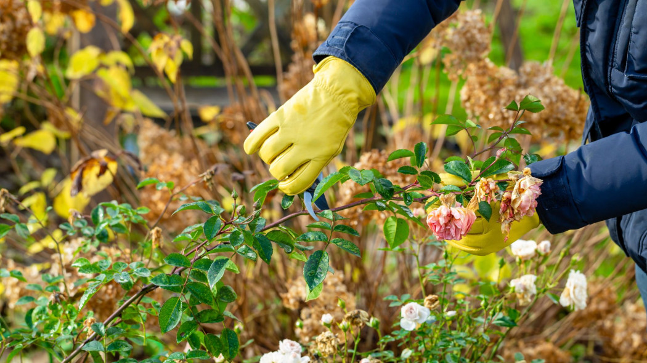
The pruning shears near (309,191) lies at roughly 108.4 centimeters from the camera.
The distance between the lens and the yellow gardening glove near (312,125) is 106.7 centimeters.
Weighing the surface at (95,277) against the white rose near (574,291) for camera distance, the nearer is the surface at (95,277).
